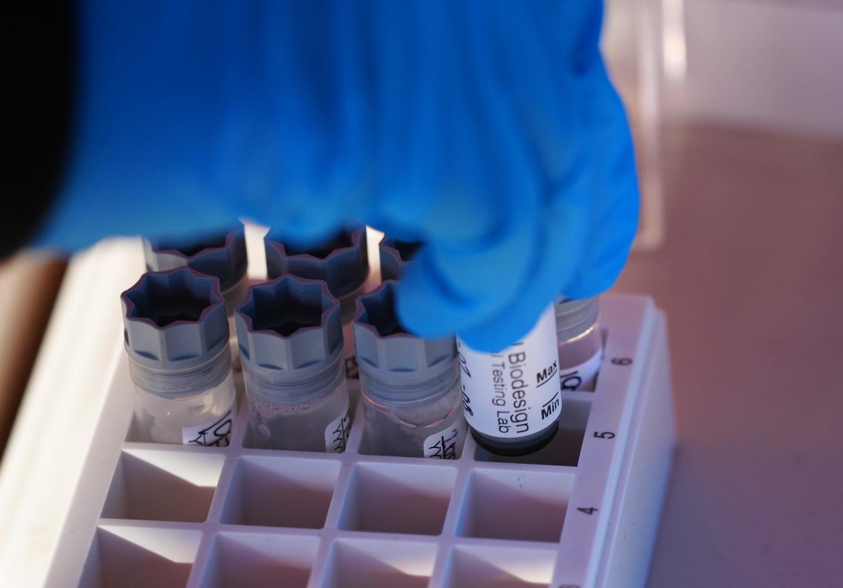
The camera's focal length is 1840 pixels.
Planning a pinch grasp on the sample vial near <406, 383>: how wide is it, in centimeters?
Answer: 1.6 cm.
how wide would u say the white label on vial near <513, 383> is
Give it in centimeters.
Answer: 2.1 cm.
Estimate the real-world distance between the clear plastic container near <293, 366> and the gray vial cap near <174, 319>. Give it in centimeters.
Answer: 2.3 cm.
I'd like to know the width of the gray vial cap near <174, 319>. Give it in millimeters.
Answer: 16 mm.
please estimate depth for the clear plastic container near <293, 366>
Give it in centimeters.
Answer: 28.1 cm.
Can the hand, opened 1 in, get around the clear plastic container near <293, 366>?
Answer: Yes.
